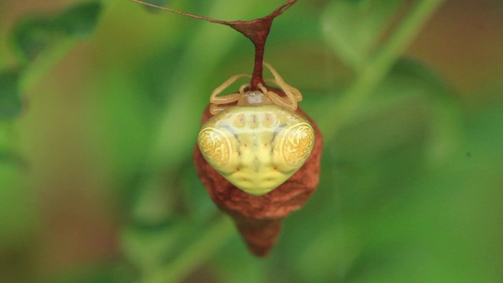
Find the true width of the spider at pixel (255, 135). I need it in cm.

1.3 cm

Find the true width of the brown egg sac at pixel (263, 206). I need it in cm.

1.1 cm

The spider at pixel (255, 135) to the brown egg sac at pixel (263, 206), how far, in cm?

1.4 cm

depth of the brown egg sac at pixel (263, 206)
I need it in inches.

4.2 in

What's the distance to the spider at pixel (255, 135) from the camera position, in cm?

9.6 cm

